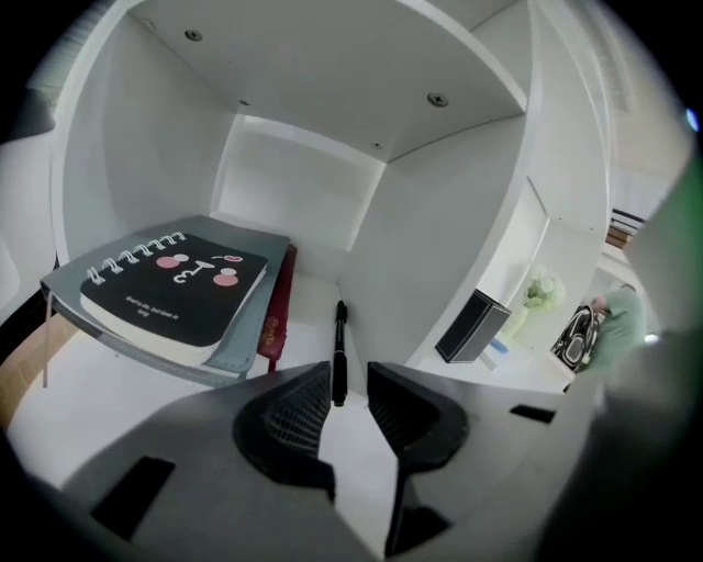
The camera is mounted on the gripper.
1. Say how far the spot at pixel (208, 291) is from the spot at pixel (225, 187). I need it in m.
0.253
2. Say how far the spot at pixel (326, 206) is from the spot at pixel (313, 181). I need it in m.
0.048
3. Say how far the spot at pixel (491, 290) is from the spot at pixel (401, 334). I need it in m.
0.571
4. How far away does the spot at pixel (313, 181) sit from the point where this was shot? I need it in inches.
9.6
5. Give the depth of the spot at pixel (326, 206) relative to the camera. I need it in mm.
267
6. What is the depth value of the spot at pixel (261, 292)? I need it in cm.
10.1
